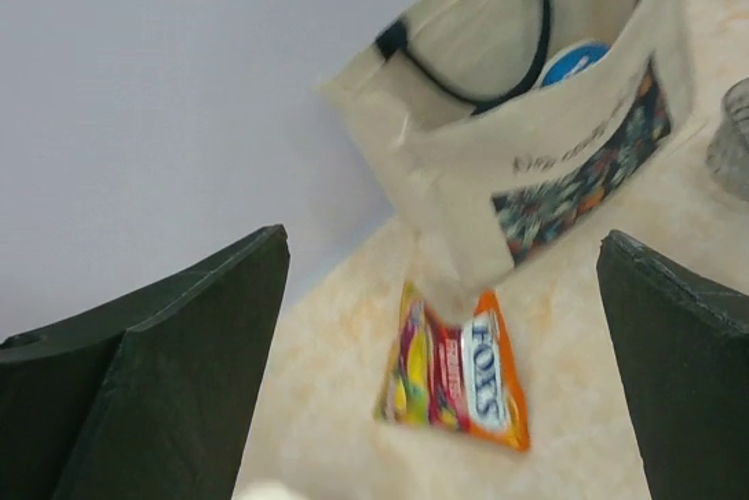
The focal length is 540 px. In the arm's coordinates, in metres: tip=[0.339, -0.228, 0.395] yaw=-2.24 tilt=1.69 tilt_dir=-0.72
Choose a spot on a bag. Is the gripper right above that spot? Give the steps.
Bag: at (539, 132)
Spot straight below the gripper: below the picture
Gap right in the picture ≈ 0.012 m
Gap up in the picture ≈ 0.226 m
Picture right, in the arm's axes = (cos(yaw), sin(yaw)) = (cos(-2.24), sin(-2.24)) = (-0.620, -0.784)
Picture up, in the arm's axes = (-sin(yaw), cos(yaw)) = (0.784, -0.620)
Move = gap right * picture right + gap up * picture up = 0.012 * (-0.620, -0.784) + 0.226 * (0.784, -0.620) = (0.170, -0.150) m
New position = tip + move = (0.339, -0.228) + (0.170, -0.150) = (0.509, -0.378) m
Length of the move = sqrt(0.170^2 + (-0.150)^2) = 0.227 m
Lined up (within 0.02 m)? 0.227 >= 0.02, so no
